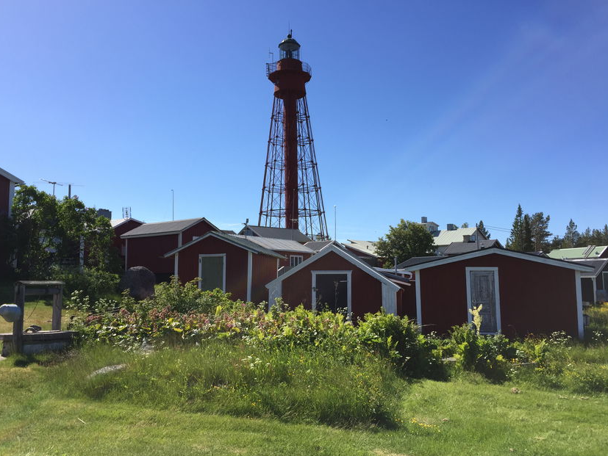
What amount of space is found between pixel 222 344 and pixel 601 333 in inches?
453

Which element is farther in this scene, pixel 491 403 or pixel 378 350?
pixel 378 350

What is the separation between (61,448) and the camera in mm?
4573

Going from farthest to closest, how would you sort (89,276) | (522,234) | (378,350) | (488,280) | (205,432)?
1. (522,234)
2. (89,276)
3. (488,280)
4. (378,350)
5. (205,432)

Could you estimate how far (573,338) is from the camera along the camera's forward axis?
42.8 ft

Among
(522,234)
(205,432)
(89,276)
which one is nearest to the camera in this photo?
(205,432)

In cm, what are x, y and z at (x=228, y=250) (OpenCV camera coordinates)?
(-335, 101, 1991)

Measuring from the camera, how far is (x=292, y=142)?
41.6 metres

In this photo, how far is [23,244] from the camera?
2095cm

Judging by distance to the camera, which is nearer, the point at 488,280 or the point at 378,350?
the point at 378,350

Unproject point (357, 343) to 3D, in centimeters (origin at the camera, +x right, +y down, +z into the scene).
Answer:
(103, 222, 863)

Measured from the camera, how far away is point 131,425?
17.5 feet

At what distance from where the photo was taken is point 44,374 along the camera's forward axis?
25.0 feet

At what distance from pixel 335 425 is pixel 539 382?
15.9ft

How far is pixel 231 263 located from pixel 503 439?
15.5m

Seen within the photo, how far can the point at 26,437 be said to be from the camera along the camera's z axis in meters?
4.88

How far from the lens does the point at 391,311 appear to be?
48.4ft

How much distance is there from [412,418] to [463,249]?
39.5 meters

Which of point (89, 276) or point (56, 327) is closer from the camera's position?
point (56, 327)

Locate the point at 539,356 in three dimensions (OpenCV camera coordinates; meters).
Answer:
(4.75, 2.59, 9.03)

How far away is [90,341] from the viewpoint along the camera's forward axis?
29.8 ft

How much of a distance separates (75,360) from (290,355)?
382cm

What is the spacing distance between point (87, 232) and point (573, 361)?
21971 millimetres
